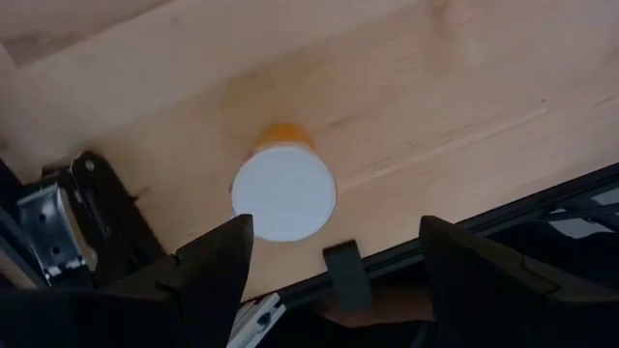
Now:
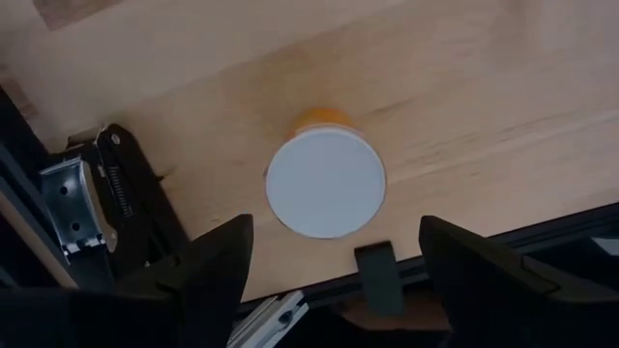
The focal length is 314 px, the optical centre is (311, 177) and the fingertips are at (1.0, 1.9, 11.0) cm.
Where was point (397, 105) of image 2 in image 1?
[349, 118]
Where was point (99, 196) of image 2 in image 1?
[77, 220]
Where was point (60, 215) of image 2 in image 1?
[40, 241]
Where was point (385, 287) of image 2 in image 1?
[354, 283]
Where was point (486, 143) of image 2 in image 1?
[429, 146]
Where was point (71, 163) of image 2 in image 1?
[48, 191]
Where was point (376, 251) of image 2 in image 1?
[342, 250]
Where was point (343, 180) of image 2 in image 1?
[297, 191]
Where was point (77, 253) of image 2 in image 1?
[59, 276]
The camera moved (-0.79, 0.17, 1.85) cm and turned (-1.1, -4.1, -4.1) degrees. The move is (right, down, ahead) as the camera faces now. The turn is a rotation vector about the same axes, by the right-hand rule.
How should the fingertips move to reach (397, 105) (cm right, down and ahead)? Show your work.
Same point in image 1: (349, 118)
Lens distortion: small, but the shift is too small to rely on once the turn is undone
Depth ≈ 16.9 cm
Right of the camera = (x − centre x) × depth ÷ focal length = (397 − 311) × 16.9 ÷ 314 = 4.6 cm
Down from the camera = (y − centre y) × depth ÷ focal length = (105 − 177) × 16.9 ÷ 314 = -3.9 cm
Offset = (right, down, depth) − fingertips = (4.6, -3.9, 16.9) − (1.0, 1.9, 11.0) = (3.6, -5.8, 5.9) cm
Between the fingers? no
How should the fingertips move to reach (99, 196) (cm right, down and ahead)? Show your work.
Same point in image 1: (77, 220)
Lens distortion: small, but the shift is too small to rely on once the turn is undone
Depth ≈ 14.6 cm
Right of the camera = (x − centre x) × depth ÷ focal length = (99 − 311) × 14.6 ÷ 314 = -9.9 cm
Down from the camera = (y − centre y) × depth ÷ focal length = (196 − 177) × 14.6 ÷ 314 = 0.9 cm
Offset = (right, down, depth) − fingertips = (-9.9, 0.9, 14.6) − (1.0, 1.9, 11.0) = (-10.9, -1.0, 3.6) cm
Between the fingers? no
